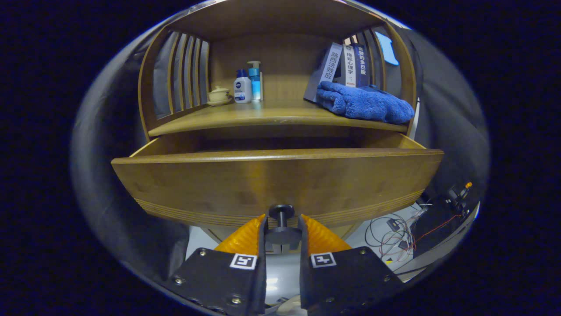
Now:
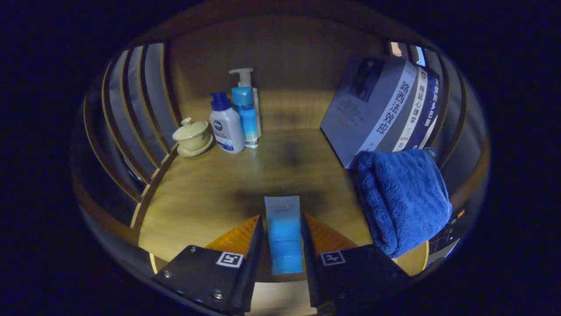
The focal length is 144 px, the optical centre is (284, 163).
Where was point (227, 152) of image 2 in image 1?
[240, 102]
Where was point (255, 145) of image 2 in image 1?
[258, 101]
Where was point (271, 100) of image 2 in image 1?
[271, 81]
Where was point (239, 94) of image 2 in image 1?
[253, 70]
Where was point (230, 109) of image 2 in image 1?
[247, 77]
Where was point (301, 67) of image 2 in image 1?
[288, 62]
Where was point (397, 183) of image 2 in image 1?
[331, 82]
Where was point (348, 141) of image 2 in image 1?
[314, 91]
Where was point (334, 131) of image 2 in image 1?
[308, 93]
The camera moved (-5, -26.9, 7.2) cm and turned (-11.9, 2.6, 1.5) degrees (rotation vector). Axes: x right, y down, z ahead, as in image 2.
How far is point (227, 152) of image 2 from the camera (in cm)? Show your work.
Match in image 1: (240, 102)
Lens distortion: too large to triangulate
Depth by eye ≈ 27.2 cm
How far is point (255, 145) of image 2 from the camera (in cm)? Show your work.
Match in image 1: (258, 101)
Lens distortion: too large to triangulate
Depth by eye ≈ 29.0 cm
